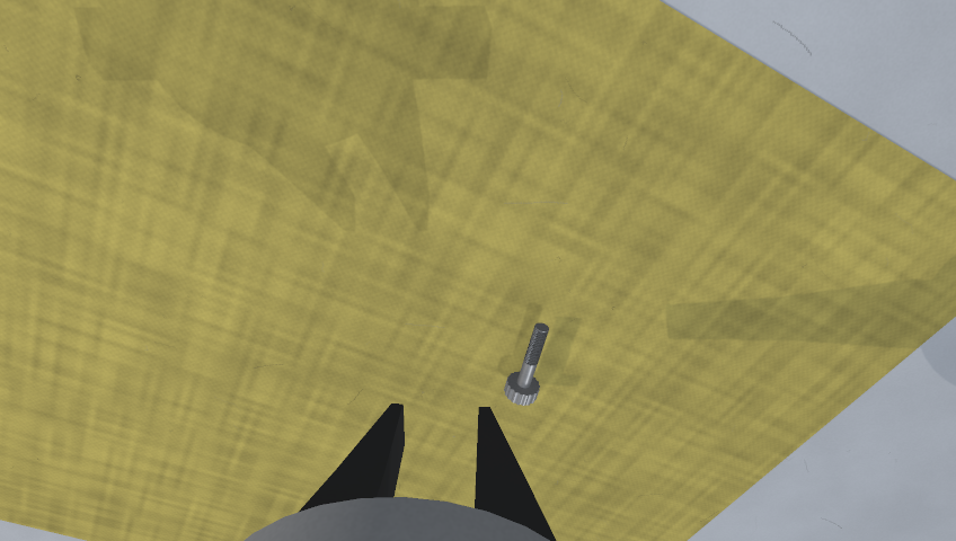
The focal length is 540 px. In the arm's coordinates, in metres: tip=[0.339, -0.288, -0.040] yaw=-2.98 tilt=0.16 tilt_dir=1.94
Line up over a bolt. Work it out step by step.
Bolt: pixel (523, 380)
Spot straight below the gripper: (449, 309)
Gap right in the image ≈ 0.026 m
Gap up in the image ≈ -0.025 m
Image right, in the arm's axes = (cos(yaw), sin(yaw)) = (cos(-2.98), sin(-2.98)) = (-0.987, -0.161)
Image up, in the arm's axes = (-sin(yaw), cos(yaw)) = (0.161, -0.987)
Move = gap right × image right + gap up × image up = 0.026 × (-0.987, -0.161) + (-0.025) × (0.161, -0.987) = (-0.030, 0.020) m
Target = tip + move = (0.339, -0.288) + (-0.030, 0.020) = (0.309, -0.268) m
Distance to move = √((-0.030)² + 0.020²) = 0.036 m
Lined up to begin with (within 0.02 m)? 0.036 ≥ 0.02, so no
